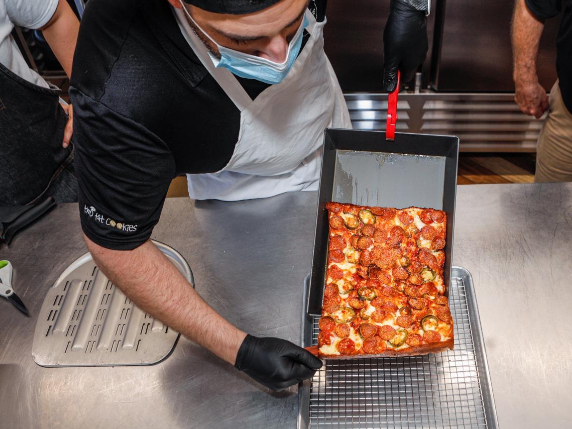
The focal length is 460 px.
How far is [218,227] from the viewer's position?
5.37 feet

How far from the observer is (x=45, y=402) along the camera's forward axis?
1274mm

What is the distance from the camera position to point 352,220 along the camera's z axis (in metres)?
1.38

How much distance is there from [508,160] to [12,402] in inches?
128

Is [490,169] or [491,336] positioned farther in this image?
[490,169]

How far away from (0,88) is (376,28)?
191cm

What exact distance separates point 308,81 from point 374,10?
4.38ft

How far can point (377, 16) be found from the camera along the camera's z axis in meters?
2.55

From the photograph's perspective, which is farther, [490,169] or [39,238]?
[490,169]

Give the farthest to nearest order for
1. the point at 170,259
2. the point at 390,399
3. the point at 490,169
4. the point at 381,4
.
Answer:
1. the point at 490,169
2. the point at 381,4
3. the point at 170,259
4. the point at 390,399

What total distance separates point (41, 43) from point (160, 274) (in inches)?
87.5

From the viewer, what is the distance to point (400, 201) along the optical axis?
4.56 ft

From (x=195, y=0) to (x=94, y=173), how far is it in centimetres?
44

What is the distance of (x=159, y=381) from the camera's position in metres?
1.29

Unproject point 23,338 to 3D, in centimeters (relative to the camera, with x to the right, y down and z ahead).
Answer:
(-80, 38, 140)

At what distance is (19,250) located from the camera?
1.63 meters

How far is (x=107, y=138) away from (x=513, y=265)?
1.22 m

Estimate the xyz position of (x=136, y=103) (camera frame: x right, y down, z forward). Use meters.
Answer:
(-0.33, -0.25, 1.03)

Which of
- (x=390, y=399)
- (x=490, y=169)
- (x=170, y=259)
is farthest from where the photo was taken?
(x=490, y=169)

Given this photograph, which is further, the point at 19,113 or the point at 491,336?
the point at 19,113

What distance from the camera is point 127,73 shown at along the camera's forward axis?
1.03m

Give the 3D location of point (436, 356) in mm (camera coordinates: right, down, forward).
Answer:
(413, 387, 1249)

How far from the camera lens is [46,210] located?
173 centimetres
